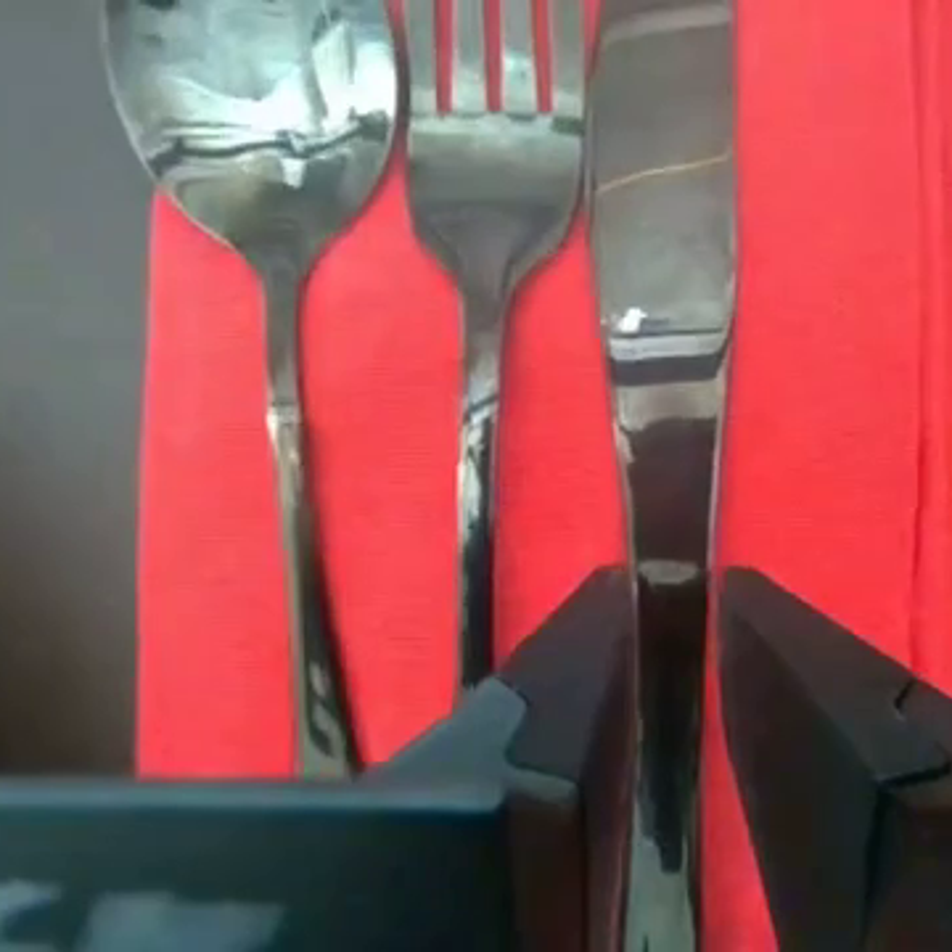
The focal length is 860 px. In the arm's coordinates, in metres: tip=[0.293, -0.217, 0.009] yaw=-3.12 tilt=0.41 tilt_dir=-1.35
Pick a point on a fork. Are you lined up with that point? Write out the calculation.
Fork: at (490, 154)
Going straight down, the gripper lands at: (683, 616)
Error right in the picture ≈ -0.027 m
Error up in the picture ≈ 0.062 m
Picture right, in the arm's axes = (cos(yaw), sin(yaw)) = (cos(-3.12), sin(-3.12)) = (-1.000, -0.022)
Picture up, in the arm's axes = (-sin(yaw), cos(yaw)) = (0.022, -1.000)
Move = error right × picture right + error up × picture up = -0.027 × (-1.000, -0.022) + 0.062 × (0.022, -1.000) = (0.028, -0.061) m
Goal = tip + move = (0.293, -0.217) + (0.028, -0.061) = (0.321, -0.278) m
Length of the move = √(0.028² + (-0.061)²) = 0.067 m
Lined up (within 0.02 m)? 0.067 ≥ 0.02, so no
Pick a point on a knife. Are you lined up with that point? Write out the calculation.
Knife: at (662, 88)
Going straight down, the gripper lands at: (683, 616)
Error right in the picture ≈ -0.003 m
Error up in the picture ≈ 0.070 m
Picture right, in the arm's axes = (cos(yaw), sin(yaw)) = (cos(-3.12), sin(-3.12)) = (-1.000, -0.022)
Picture up, in the arm's axes = (-sin(yaw), cos(yaw)) = (0.022, -1.000)
Move = error right × picture right + error up × picture up = -0.003 × (-1.000, -0.022) + 0.070 × (0.022, -1.000) = (0.005, -0.070) m
Goal = tip + move = (0.293, -0.217) + (0.005, -0.070) = (0.298, -0.287) m
Length of the move = √(0.005² + (-0.070)²) = 0.070 m
Lined up (within 0.02 m)? 0.070 ≥ 0.02, so no
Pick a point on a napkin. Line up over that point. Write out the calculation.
Napkin: at (844, 498)
Going straight down, the gripper lands at: (683, 616)
Error right in the picture ≈ 0.020 m
Error up in the picture ≈ 0.016 m
Picture right, in the arm's axes = (cos(yaw), sin(yaw)) = (cos(-3.12), sin(-3.12)) = (-1.000, -0.022)
Picture up, in the arm's axes = (-sin(yaw), cos(yaw)) = (0.022, -1.000)
Move = error right × picture right + error up × picture up = 0.020 × (-1.000, -0.022) + 0.016 × (0.022, -1.000) = (-0.020, -0.016) m
Goal = tip + move = (0.293, -0.217) + (-0.020, -0.016) = (0.273, -0.233) m
Length of the move = √((-0.020)² + (-0.016)²) = 0.026 m
Lined up before moving (within 0.02 m)? 0.026 ≥ 0.02, so no
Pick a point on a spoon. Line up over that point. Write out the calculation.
Spoon: at (257, 80)
Going straight down, the gripper lands at: (683, 616)
Error right in the picture ≈ -0.057 m
Error up in the picture ≈ 0.071 m
Picture right, in the arm's axes = (cos(yaw), sin(yaw)) = (cos(-3.12), sin(-3.12)) = (-1.000, -0.022)
Picture up, in the arm's axes = (-sin(yaw), cos(yaw)) = (0.022, -1.000)
Move = error right × picture right + error up × picture up = -0.057 × (-1.000, -0.022) + 0.071 × (0.022, -1.000) = (0.059, -0.070) m
Goal = tip + move = (0.293, -0.217) + (0.059, -0.070) = (0.352, -0.287) m
Length of the move = √(0.059² + (-0.070)²) = 0.092 m
Lined up before moving (within 0.02 m)? 0.092 ≥ 0.02, so no
